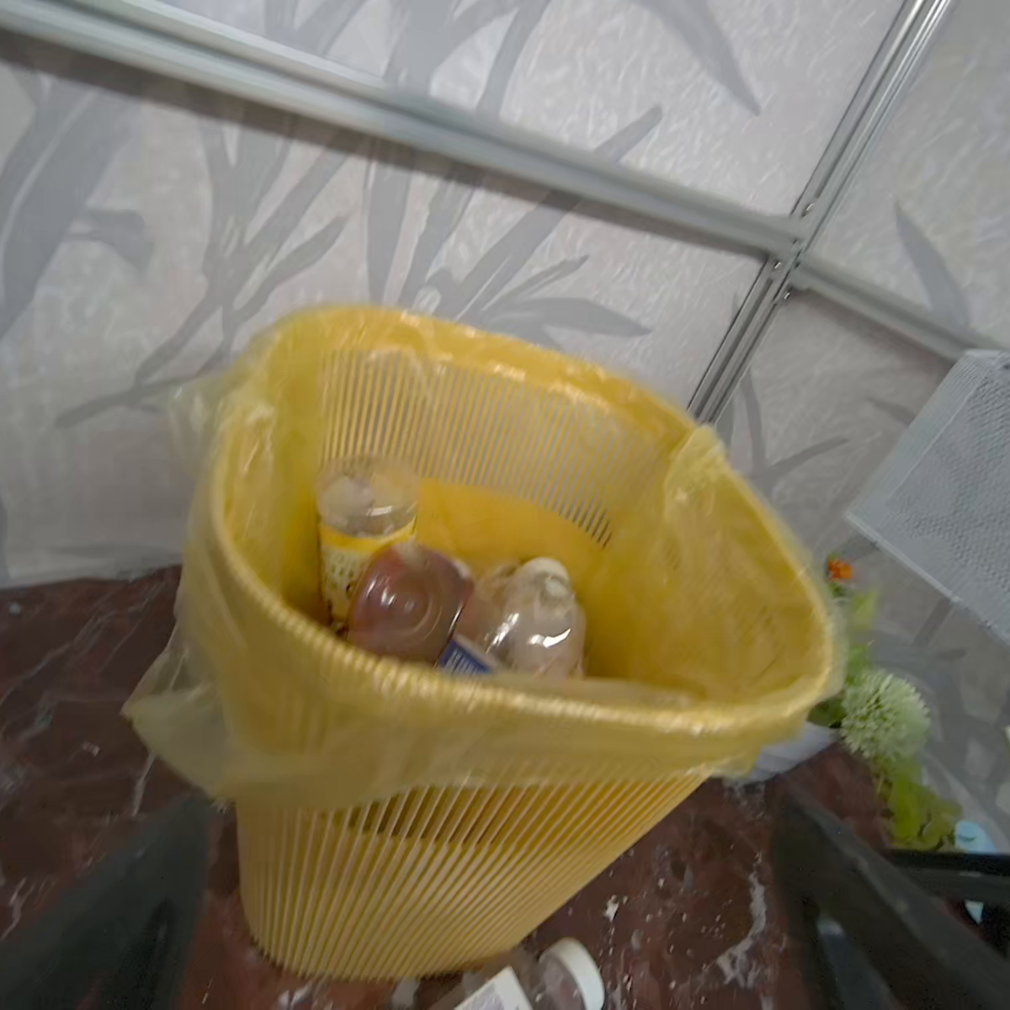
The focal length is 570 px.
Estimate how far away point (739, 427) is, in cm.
79.8
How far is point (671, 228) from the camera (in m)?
0.618
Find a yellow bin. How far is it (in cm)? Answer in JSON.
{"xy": [433, 857], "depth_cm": 22.7}
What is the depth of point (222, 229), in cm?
41.6
